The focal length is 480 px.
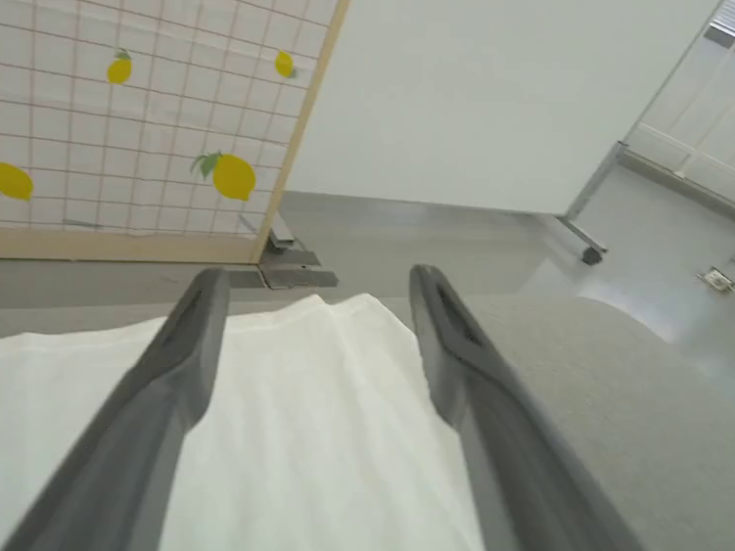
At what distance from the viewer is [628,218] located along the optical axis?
2311mm

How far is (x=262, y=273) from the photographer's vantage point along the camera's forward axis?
966 millimetres

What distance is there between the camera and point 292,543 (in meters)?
0.235

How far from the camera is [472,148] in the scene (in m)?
1.340

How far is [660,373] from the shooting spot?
21.61 inches

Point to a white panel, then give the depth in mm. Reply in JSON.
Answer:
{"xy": [507, 60], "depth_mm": 1187}

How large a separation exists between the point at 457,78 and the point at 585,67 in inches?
16.05

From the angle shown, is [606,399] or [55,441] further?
[606,399]

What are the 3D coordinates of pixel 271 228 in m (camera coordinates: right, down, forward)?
(-0.199, -0.098, 0.975)

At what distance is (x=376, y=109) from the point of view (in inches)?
43.57

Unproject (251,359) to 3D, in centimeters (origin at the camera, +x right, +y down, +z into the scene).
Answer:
(-7.8, 5.6, 31.8)

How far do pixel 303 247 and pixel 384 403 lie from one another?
80.0 cm

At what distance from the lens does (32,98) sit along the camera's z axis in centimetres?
57.8

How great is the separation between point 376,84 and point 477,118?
13.18 inches

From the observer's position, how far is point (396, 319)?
41.8 cm

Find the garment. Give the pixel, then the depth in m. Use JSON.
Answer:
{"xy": [310, 460], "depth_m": 0.275}

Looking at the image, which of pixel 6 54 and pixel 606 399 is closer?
pixel 606 399

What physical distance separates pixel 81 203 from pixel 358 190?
696mm

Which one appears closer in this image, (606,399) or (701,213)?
(606,399)
